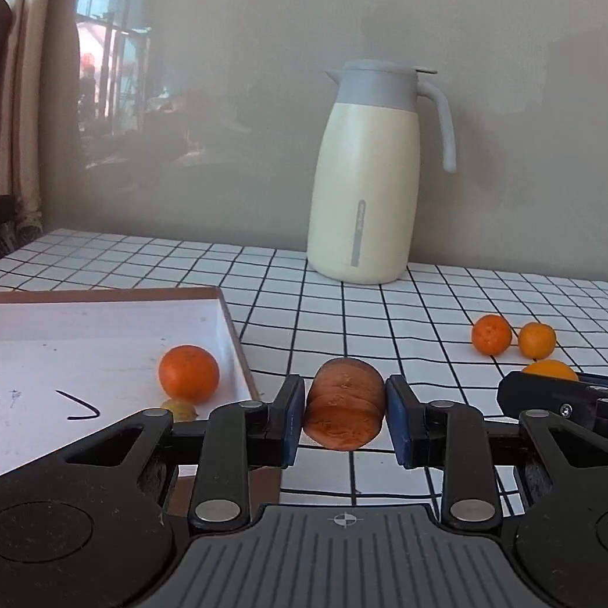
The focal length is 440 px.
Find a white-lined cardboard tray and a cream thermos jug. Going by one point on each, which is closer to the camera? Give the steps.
White-lined cardboard tray: pixel (18, 376), depth: about 25.6 cm
Cream thermos jug: pixel (367, 179), depth: about 48.5 cm
Compare the depths: 25.6 < 48.5
Closer to the camera: white-lined cardboard tray
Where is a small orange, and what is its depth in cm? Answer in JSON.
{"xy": [189, 373], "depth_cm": 26.4}
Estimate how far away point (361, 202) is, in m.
0.490
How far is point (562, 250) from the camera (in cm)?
66.1
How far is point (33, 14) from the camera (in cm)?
46.1
